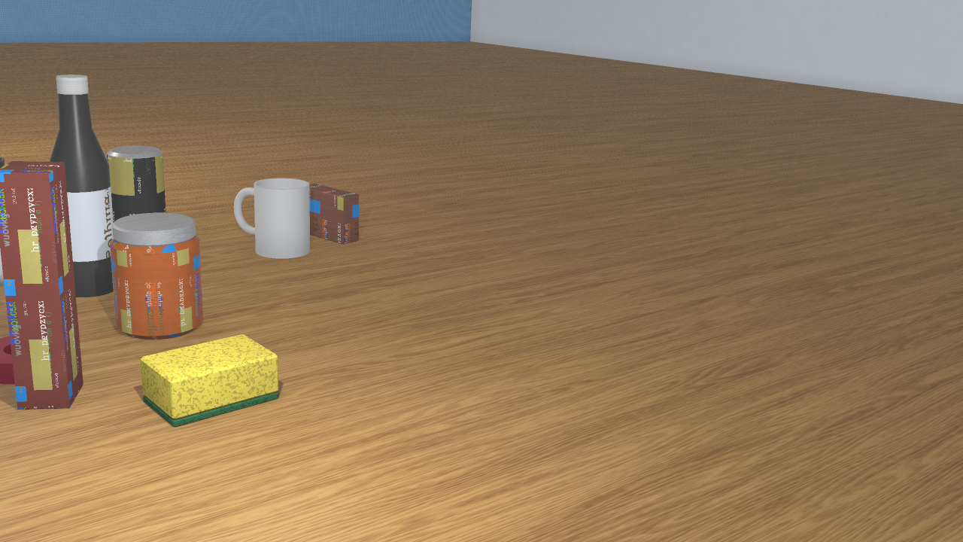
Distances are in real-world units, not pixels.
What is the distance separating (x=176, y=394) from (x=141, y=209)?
1.693 ft

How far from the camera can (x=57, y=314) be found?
0.743 metres

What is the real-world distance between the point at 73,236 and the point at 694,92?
266.7cm

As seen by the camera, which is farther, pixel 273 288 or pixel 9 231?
pixel 273 288

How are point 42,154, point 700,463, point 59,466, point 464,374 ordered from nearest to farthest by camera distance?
point 59,466 < point 700,463 < point 464,374 < point 42,154

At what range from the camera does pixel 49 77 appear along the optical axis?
2907 millimetres

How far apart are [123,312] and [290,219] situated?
310 millimetres

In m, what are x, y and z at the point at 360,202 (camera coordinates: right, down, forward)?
(-0.191, -0.108, 1.503)

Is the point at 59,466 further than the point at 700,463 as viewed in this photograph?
No

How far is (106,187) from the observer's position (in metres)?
1.012

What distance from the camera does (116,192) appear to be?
118.0 centimetres

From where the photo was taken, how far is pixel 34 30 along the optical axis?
4096 millimetres

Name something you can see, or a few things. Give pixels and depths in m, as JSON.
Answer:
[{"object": "mug", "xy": [278, 217], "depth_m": 1.177}, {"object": "bottle", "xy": [85, 188], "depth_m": 0.991}]

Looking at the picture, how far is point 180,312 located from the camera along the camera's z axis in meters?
0.915

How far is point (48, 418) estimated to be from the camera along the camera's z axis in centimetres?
75.0

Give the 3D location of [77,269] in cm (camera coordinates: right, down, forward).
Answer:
(-43.0, -0.2, 101.2)

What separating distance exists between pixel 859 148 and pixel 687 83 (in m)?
1.459

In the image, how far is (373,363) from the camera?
88.5 cm
